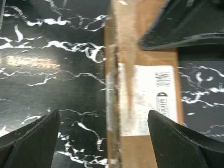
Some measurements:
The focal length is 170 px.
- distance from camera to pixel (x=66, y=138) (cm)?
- About 22.7 cm from the camera.
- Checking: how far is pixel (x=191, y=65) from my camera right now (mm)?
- Approximately 289 mm.
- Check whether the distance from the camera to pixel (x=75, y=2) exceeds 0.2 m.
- yes
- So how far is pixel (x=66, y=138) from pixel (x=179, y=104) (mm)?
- Around 147 mm.
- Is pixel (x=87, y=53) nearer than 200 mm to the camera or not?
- no
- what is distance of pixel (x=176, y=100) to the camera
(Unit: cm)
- I'd say 19.2 cm.
